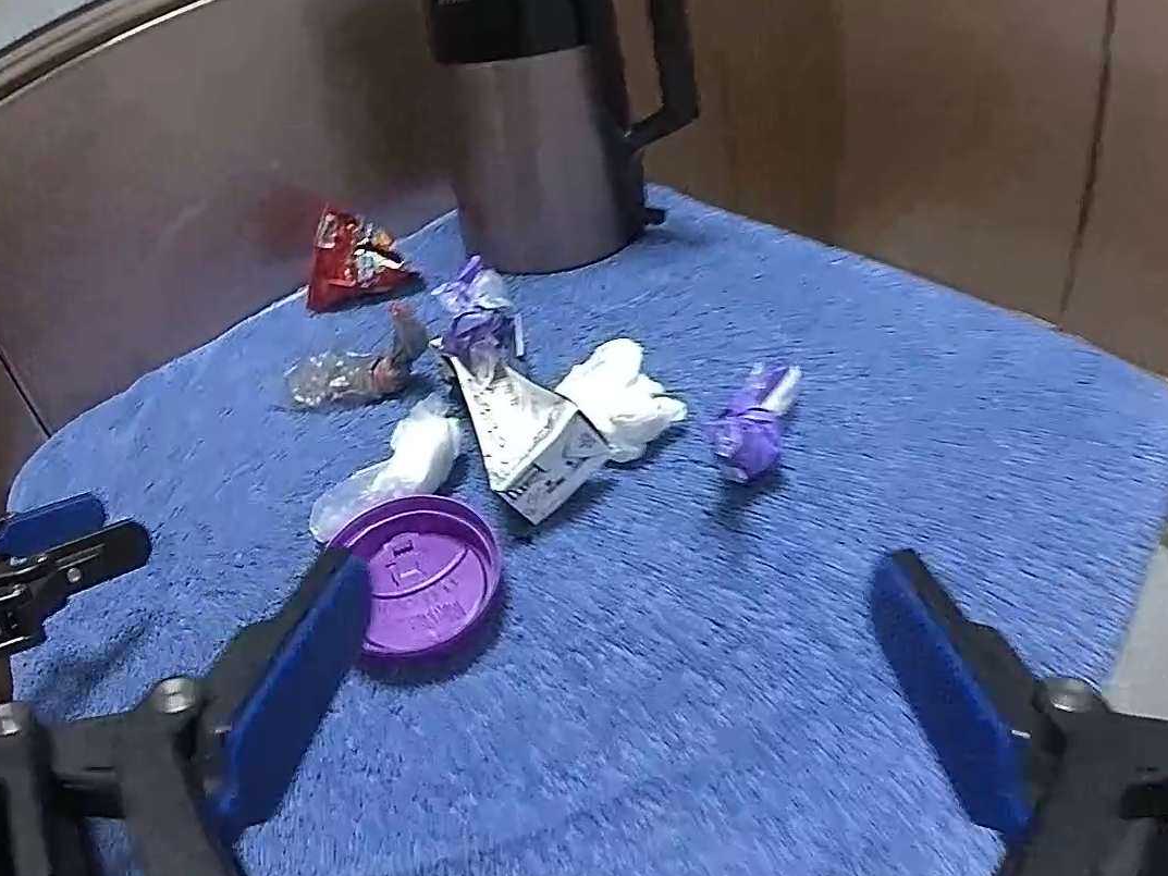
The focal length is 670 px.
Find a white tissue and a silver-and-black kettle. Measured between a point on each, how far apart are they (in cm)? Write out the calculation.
White tissue: pixel (619, 399), depth ~ 32.2 cm
Silver-and-black kettle: pixel (543, 115), depth ~ 43.2 cm
Offset across the image ~ 19.5 cm
Depth offset = 43.2 - 32.2 = 11.0 cm
Total distance = sqrt(offset across the image**2 + depth offset**2) = sqrt(19.5**2 + 11.0**2) = 22.4 cm
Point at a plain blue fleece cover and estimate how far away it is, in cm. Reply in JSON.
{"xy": [740, 704], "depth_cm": 22.0}
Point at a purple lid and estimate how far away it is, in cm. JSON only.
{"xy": [423, 579], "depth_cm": 27.9}
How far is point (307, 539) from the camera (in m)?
0.310
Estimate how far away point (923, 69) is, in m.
0.890
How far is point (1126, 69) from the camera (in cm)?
64.6
